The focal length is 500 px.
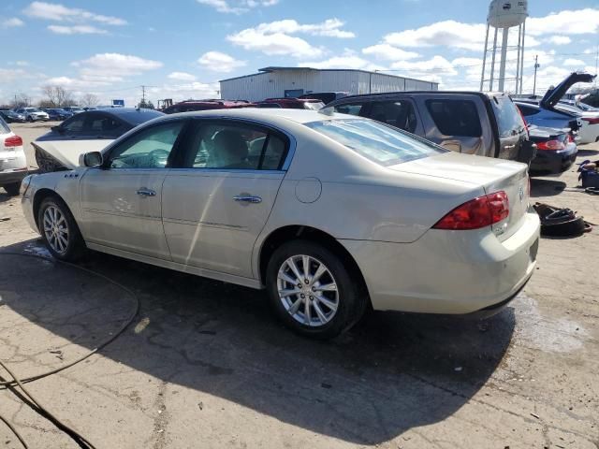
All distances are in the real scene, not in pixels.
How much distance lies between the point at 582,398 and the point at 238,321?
2341 millimetres

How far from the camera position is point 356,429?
2.62m

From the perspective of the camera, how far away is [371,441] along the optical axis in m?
2.54

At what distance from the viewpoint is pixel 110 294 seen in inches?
175

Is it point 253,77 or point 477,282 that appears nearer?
point 477,282

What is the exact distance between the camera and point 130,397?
9.65 ft

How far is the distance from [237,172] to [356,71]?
48307 mm

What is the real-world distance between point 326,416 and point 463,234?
127 cm

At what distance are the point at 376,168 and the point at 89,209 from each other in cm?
296

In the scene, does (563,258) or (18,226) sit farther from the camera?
(18,226)

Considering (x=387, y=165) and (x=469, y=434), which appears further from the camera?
(x=387, y=165)

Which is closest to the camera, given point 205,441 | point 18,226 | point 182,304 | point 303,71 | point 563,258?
point 205,441

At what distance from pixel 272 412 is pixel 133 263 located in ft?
10.0

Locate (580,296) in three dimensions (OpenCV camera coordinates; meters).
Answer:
(2.39, 0.62, 4.28)

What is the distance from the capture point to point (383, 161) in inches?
132

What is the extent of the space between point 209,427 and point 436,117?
5351 millimetres

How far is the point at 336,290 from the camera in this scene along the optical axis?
10.9 ft

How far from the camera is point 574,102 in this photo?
76.4 feet

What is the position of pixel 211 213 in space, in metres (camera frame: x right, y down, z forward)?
(-0.66, -0.08, 3.78)

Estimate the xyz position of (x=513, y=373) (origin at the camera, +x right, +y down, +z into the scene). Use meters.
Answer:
(1.32, 0.92, 3.12)

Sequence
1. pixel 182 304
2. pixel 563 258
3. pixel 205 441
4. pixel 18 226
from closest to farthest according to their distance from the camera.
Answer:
pixel 205 441, pixel 182 304, pixel 563 258, pixel 18 226

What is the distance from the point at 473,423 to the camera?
8.71 ft

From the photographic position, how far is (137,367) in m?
3.26
